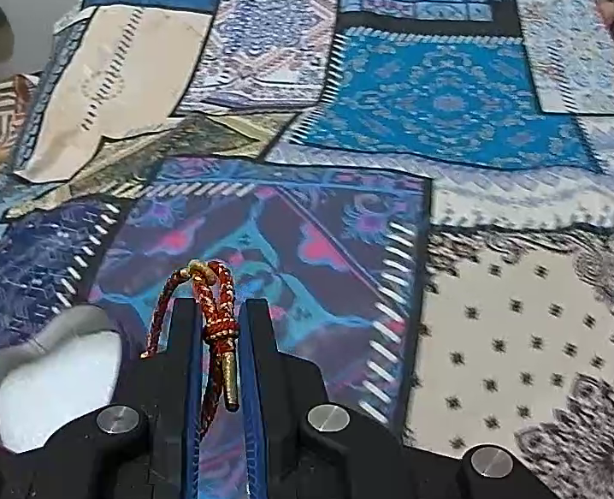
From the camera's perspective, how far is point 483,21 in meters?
0.57

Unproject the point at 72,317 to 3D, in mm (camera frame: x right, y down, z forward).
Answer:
(-129, 41, 273)

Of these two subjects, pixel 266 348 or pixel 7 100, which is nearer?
pixel 266 348

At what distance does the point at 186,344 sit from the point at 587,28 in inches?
24.95

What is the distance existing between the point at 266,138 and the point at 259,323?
1.074 feet

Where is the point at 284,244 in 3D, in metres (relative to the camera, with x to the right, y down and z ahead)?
(-0.013, -0.003, 0.304)

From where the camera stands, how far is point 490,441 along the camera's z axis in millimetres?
231

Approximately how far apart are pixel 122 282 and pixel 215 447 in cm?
12.5

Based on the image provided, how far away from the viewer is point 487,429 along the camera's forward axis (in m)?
0.23

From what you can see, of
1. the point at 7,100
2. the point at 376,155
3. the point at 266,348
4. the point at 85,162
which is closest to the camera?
the point at 266,348

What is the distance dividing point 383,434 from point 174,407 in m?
0.04

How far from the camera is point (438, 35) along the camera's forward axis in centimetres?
57.1

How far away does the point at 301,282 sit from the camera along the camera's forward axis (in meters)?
0.29

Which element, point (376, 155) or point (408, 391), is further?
point (376, 155)

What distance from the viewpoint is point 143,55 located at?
0.61 m

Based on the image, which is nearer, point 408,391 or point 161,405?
point 161,405

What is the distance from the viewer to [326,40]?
1.924 feet

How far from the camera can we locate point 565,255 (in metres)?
0.27

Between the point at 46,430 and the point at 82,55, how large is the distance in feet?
1.74

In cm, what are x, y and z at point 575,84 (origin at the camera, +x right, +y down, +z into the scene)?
(29.3, -16.2, 49.3)

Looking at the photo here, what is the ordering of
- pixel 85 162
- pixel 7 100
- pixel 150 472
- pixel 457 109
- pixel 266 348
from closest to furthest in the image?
pixel 150 472 < pixel 266 348 < pixel 457 109 < pixel 85 162 < pixel 7 100

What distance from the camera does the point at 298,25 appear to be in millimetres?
608

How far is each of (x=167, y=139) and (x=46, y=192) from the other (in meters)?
0.14
